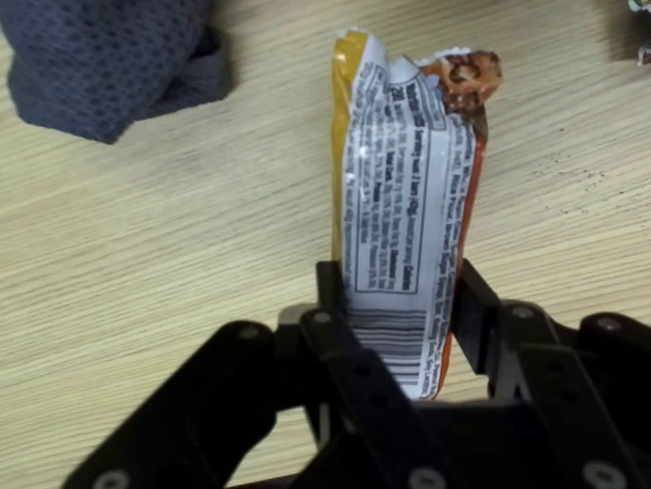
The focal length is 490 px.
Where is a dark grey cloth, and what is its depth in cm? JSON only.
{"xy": [119, 60], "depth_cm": 18.7}
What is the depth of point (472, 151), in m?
0.134
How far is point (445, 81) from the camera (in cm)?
14.2
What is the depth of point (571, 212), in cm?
25.4
